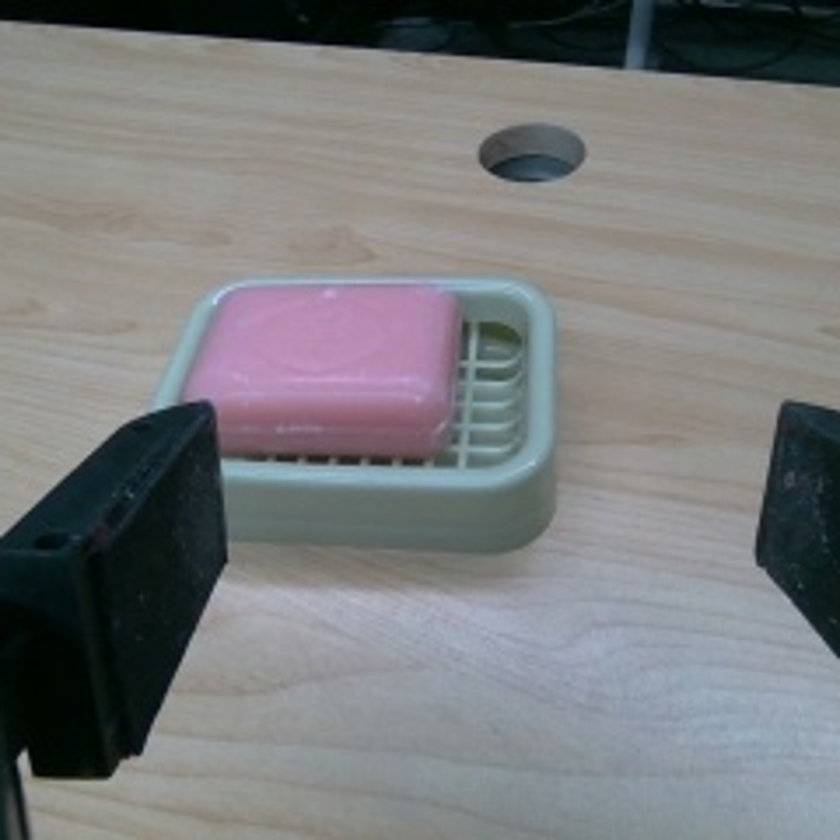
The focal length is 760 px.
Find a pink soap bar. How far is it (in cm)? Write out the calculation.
Location: (323, 362)
Endpoints: (194, 366), (453, 371)
Size in pixels = √((453 − 194)² + (371 − 366)²) = 259 px
Real size ≈ 7.7 cm
Distance from the camera = focal length × real size / size in pixels = 760 × 7.7 / 259 = 22.6 cm
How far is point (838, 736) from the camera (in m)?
0.185
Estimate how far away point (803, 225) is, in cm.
30.4
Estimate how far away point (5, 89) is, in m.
0.439
